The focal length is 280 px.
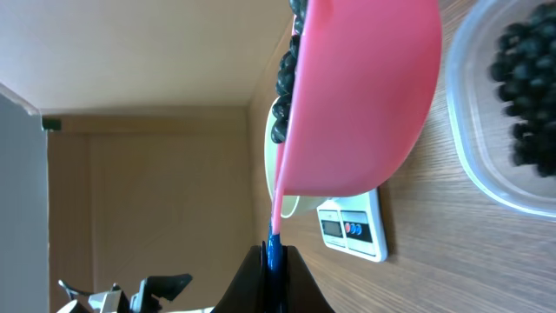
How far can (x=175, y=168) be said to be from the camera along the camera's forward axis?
3.536 ft

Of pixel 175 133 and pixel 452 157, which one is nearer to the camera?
pixel 452 157

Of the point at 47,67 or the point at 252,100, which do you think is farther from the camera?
the point at 252,100

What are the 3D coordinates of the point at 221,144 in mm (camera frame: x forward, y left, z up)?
(1131, 216, 45)

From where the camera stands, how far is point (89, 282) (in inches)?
38.71

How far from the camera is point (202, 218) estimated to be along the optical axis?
3.542ft

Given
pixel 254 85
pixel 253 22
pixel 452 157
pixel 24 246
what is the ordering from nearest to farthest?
pixel 452 157
pixel 253 22
pixel 254 85
pixel 24 246

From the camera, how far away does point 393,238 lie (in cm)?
32.7

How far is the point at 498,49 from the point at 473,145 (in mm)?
55

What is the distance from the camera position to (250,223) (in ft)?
3.668

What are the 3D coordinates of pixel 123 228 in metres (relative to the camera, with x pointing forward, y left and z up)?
(1.018, 0.550, -0.262)

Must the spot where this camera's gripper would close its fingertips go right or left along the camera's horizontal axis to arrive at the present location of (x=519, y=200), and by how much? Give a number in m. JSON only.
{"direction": "right", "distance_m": 0.115}

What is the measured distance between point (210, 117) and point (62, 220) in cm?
63.9

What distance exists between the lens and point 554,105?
13.8 cm

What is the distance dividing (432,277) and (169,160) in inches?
38.72

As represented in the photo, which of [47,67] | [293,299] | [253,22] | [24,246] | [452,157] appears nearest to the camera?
[293,299]

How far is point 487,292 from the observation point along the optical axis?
220 millimetres

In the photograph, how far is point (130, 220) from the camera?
40.34 inches

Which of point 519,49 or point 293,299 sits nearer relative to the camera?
point 293,299

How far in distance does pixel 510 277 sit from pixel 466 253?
1.37 inches

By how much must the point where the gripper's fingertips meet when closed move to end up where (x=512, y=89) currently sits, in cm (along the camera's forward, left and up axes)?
(5.6, -12.9, 7.0)

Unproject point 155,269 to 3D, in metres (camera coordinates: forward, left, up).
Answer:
(1.026, 0.440, -0.414)

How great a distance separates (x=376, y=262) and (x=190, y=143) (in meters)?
0.908

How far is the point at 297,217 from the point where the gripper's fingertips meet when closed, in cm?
55.4

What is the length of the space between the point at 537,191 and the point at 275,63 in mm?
678

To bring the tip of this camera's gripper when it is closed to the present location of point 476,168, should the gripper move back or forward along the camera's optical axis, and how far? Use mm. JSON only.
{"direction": "forward", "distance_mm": 54}

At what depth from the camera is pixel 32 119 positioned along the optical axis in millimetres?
1164
